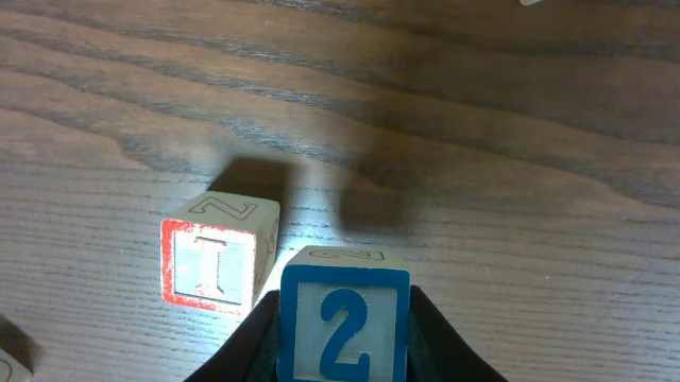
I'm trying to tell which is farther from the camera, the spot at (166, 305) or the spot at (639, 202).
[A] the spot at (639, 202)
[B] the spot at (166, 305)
[B] the spot at (166, 305)
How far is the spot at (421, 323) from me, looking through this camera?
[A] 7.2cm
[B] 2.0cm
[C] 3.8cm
[A] 7.2cm
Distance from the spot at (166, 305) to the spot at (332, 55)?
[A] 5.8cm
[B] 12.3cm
[B] 12.3cm
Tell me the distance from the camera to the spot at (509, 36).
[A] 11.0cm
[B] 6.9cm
[A] 11.0cm
